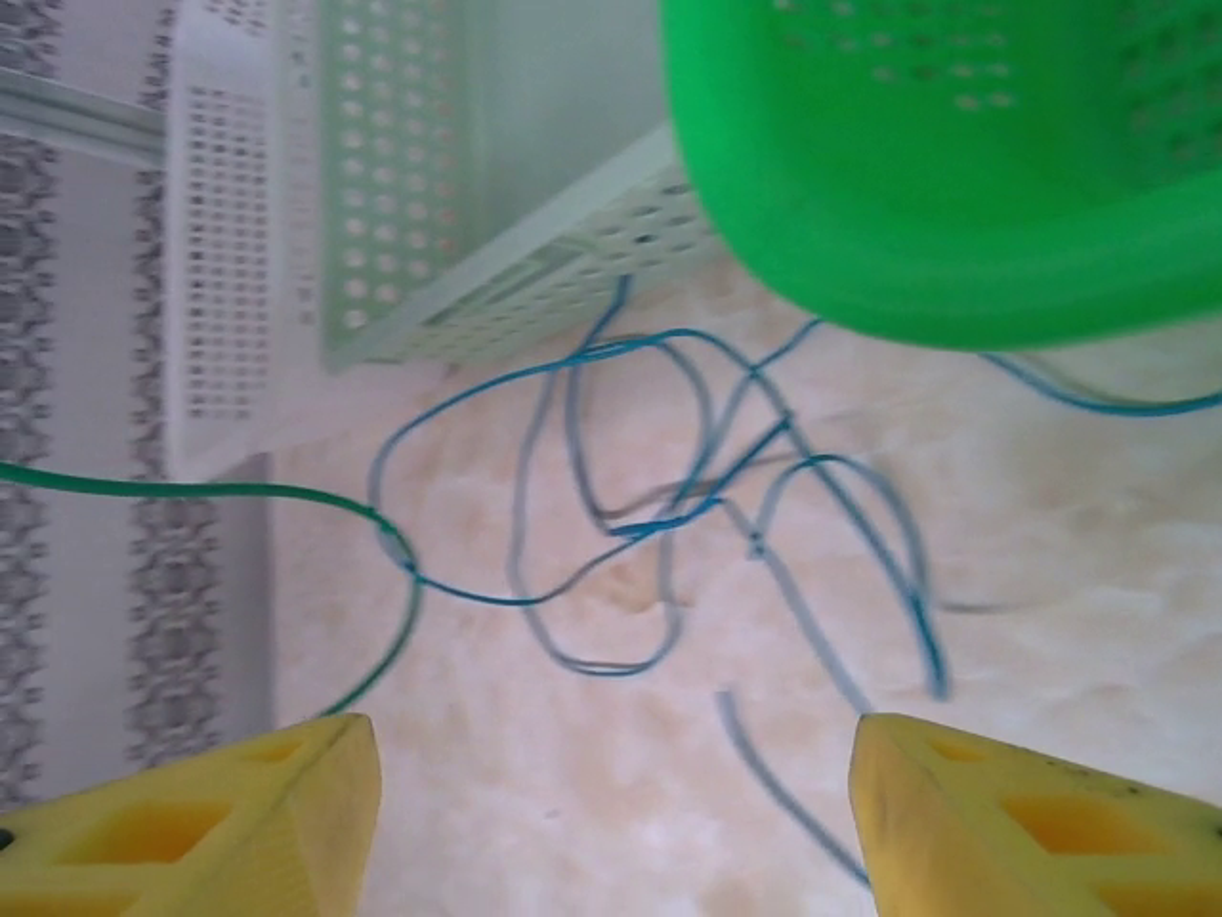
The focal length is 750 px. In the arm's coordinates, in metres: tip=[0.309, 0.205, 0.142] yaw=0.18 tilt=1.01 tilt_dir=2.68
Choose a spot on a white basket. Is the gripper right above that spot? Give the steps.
White basket: at (489, 151)
Spot straight below the gripper: (1054, 643)
Offset right in the picture ≈ -0.252 m
Offset up in the picture ≈ 0.219 m
Picture right, in the arm's axes = (cos(yaw), sin(yaw)) = (cos(0.18), sin(0.18)) = (0.984, 0.179)
Picture up, in the arm's axes = (-sin(yaw), cos(yaw)) = (-0.179, 0.984)
Move = offset right × picture right + offset up × picture up = -0.252 × (0.984, 0.179) + 0.219 × (-0.179, 0.984) = (-0.287, 0.170) m
Goal = tip + move = (0.309, 0.205) + (-0.287, 0.170) = (0.022, 0.375) m
Length of the move = √((-0.287)² + 0.170²) = 0.334 m
Lined up (within 0.02 m)? 0.334 ≥ 0.02, so no
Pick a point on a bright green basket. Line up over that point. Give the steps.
Bright green basket: at (944, 172)
Spot straight below the gripper: (1054, 643)
Offset right in the picture ≈ 0.010 m (measured in the arm's xy plane; from this camera angle, the point appears left of the landing spot)
Offset up in the picture ≈ 0.093 m
Picture right, in the arm's axes = (cos(yaw), sin(yaw)) = (cos(0.18), sin(0.18)) = (0.984, 0.179)
Picture up, in the arm's axes = (-sin(yaw), cos(yaw)) = (-0.179, 0.984)
Move = offset right × picture right + offset up × picture up = 0.010 × (0.984, 0.179) + 0.093 × (-0.179, 0.984) = (-0.007, 0.093) m
Goal = tip + move = (0.309, 0.205) + (-0.007, 0.093) = (0.302, 0.298) m
Length of the move = √((-0.007)² + 0.093²) = 0.093 m
Lined up to begin with (within 0.02 m)? 0.093 ≥ 0.02, so no
